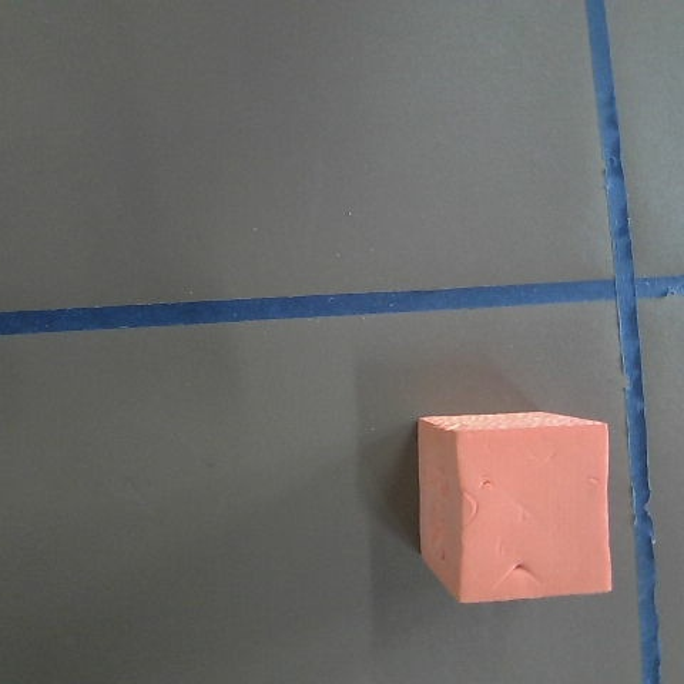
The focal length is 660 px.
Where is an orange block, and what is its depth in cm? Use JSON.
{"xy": [515, 483], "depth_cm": 23.9}
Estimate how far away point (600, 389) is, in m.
0.308
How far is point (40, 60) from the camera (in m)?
0.287
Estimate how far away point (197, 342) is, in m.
0.288
